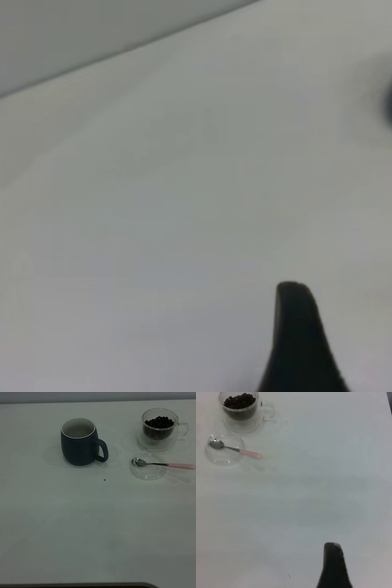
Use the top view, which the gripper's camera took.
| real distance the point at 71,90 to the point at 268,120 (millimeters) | 311 |
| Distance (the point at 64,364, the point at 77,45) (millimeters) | 450 |
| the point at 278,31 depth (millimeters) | 733 |
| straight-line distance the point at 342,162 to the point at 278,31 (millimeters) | 224 |
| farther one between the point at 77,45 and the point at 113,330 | point at 77,45 |
